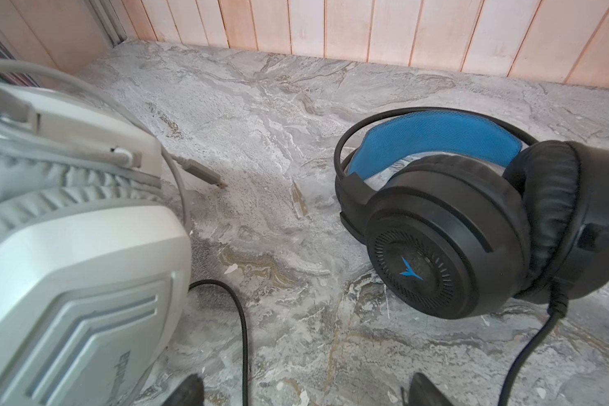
Filling the blank in 'the black headphones at (472, 236) is to the ___ of the white headphones at (57, 281)', which word makes it true, right or left?
[A] left [B] right
Answer: B
A lid slides in horizontally and hides the white headphones at (57, 281) only after hiding the black headphones at (472, 236). From which side of the image does it enter: left or right?
[A] left [B] right
Answer: B
